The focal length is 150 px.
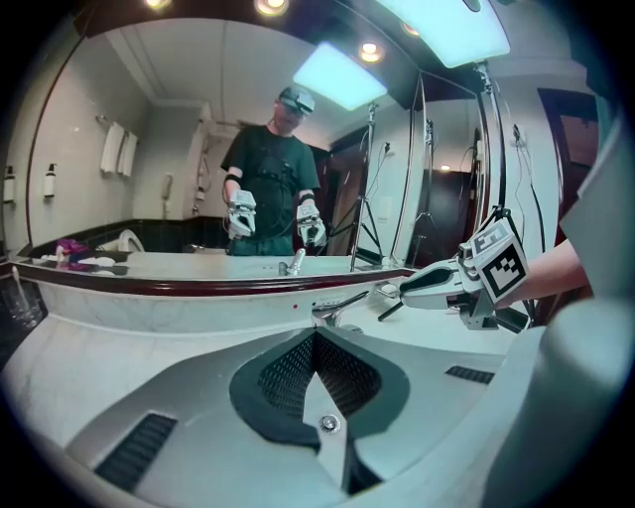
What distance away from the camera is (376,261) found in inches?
39.37

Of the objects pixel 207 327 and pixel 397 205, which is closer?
pixel 207 327

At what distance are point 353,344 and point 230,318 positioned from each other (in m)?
0.304

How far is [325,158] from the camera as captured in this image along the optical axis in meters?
1.877

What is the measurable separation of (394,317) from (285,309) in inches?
14.66

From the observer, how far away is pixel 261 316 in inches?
12.47

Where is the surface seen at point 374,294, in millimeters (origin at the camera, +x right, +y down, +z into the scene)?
(210, 153, 501)

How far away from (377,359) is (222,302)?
11.94 inches

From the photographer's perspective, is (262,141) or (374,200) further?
(374,200)

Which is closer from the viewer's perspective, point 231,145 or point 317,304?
point 317,304

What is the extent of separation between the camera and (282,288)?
12.63 inches

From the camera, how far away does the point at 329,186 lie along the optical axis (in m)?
1.976

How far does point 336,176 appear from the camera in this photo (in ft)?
6.219

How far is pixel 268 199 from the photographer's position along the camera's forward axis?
77.0 centimetres

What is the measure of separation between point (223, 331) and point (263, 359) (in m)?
0.307

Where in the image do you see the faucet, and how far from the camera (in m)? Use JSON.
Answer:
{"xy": [337, 309], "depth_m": 0.272}

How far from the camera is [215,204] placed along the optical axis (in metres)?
1.759

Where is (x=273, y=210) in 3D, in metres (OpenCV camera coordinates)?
(-0.233, -0.223, 0.795)
